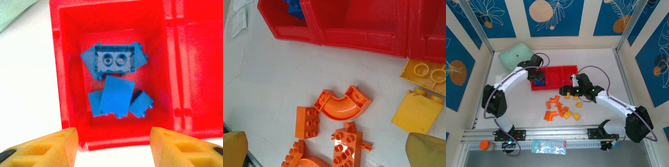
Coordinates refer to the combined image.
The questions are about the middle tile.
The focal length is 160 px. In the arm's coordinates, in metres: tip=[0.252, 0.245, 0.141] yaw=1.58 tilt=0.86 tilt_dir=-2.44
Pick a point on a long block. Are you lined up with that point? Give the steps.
Long block: at (346, 155)
Where the gripper would land if lowered straight down: (389, 123)
Offset right in the image ≈ -0.047 m
Offset up in the image ≈ -0.041 m
Image right, in the arm's axes = (cos(yaw), sin(yaw)) = (cos(1.58), sin(1.58)) = (-0.009, 1.000)
Image up, in the arm's axes = (-sin(yaw), cos(yaw)) = (-1.000, -0.009)
Move = offset right × image right + offset up × image up = -0.047 × (-0.009, 1.000) + (-0.041) × (-1.000, -0.009) = (0.041, -0.047) m
New position = tip + move = (0.252, 0.245) + (0.041, -0.047) = (0.293, 0.198) m
Length of the move = √(0.041² + (-0.047)²) = 0.062 m
Lined up (within 0.02 m)? 0.062 ≥ 0.02, so no
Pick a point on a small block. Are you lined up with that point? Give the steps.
Small block: at (307, 122)
Where the gripper would land if lowered straight down: (389, 123)
Offset right in the image ≈ -0.110 m
Offset up in the image ≈ -0.003 m
Image right, in the arm's axes = (cos(yaw), sin(yaw)) = (cos(1.58), sin(1.58)) = (-0.009, 1.000)
Image up, in the arm's axes = (-sin(yaw), cos(yaw)) = (-1.000, -0.009)
Move = offset right × image right + offset up × image up = -0.110 × (-0.009, 1.000) + (-0.003) × (-1.000, -0.009) = (0.004, -0.110) m
New position = tip + move = (0.252, 0.245) + (0.004, -0.110) = (0.256, 0.135) m
Length of the move = √(0.004² + (-0.110)²) = 0.110 m
Lined up (within 0.02 m)? 0.110 ≥ 0.02, so no
